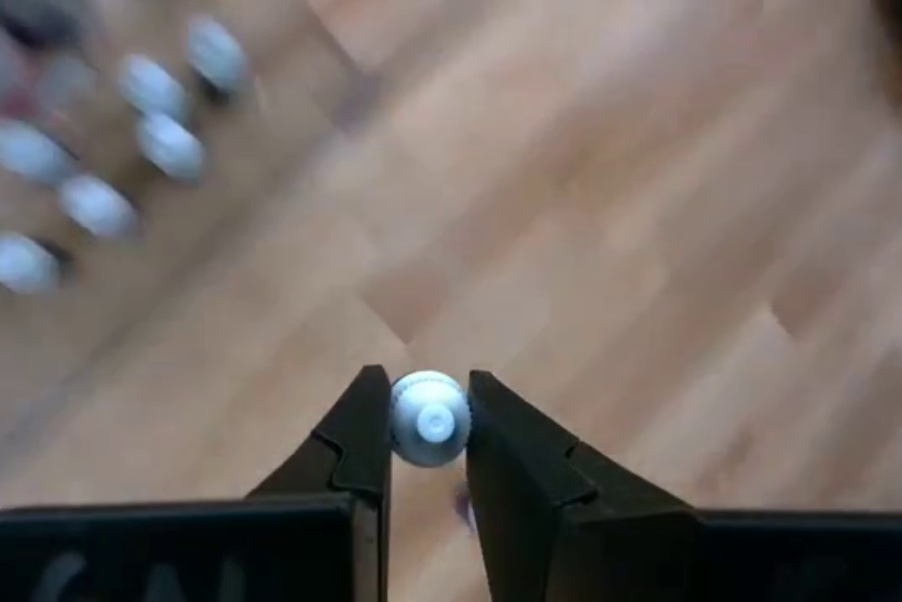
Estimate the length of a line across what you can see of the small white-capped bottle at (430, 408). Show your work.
Actual size ≈ 1.8 cm
Edges: (430, 372), (430, 465)
Size in the image = 465 - 372 = 93 px
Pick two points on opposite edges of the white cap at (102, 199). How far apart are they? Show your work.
Actual size ≈ 1.7 cm
Edges: (82, 224), (113, 187)
Size in the image = sqrt((113 - 82)^2 + (224 - 187)^2) = 48 px
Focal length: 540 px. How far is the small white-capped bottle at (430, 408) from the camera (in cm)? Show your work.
Distance from the camera = focal length * actual size / size in the image = 540 * 1.8 / 93 = 10.5 cm
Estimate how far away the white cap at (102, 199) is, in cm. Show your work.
Distance from the camera = focal length * actual size / size in the image = 540 * 1.7 / 48 = 19.1 cm
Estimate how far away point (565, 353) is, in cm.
28.5
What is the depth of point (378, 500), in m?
0.061
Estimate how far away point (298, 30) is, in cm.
24.6
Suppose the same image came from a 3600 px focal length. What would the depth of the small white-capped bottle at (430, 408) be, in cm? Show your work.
Distance from the camera = focal length * actual size / size in the image = 3600 * 1.8 / 93 = 69.7 cm
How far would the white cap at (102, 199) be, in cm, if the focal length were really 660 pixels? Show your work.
Distance from the camera = focal length * actual size / size in the image = 660 * 1.7 / 48 = 23.4 cm
